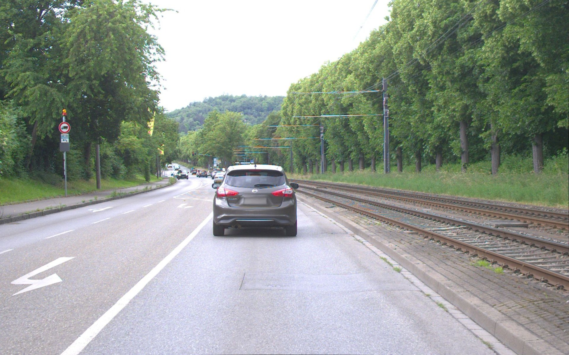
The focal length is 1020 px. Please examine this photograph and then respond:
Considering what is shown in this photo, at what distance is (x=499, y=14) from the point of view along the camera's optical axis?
157 ft

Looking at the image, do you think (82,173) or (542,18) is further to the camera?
(82,173)

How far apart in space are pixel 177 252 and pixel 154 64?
41.9 metres

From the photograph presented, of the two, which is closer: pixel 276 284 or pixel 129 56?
pixel 276 284

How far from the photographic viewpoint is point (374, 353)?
26.9 ft

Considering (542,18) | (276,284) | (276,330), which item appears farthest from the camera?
(542,18)

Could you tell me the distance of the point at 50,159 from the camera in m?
61.2

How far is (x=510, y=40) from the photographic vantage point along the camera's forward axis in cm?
4732

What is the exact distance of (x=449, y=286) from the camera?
460 inches

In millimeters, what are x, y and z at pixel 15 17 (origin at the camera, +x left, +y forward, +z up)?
(14897, 56547, 8669)

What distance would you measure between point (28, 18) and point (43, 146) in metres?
7.23

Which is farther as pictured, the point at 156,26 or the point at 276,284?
the point at 156,26

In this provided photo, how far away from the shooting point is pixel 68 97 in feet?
182

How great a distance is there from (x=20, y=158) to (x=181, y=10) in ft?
50.4

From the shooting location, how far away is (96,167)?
2967 inches

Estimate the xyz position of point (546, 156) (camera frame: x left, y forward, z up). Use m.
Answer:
(-12.67, 48.71, 0.86)

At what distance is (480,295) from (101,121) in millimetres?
56219

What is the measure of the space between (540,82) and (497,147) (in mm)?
11143

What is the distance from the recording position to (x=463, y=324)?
31.8 ft

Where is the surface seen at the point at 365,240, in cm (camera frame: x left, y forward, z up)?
(-164, 2020, -133)

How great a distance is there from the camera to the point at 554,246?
18166 mm

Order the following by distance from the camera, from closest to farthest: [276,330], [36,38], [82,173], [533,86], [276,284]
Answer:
1. [276,330]
2. [276,284]
3. [533,86]
4. [36,38]
5. [82,173]

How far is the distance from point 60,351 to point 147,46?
5237 cm
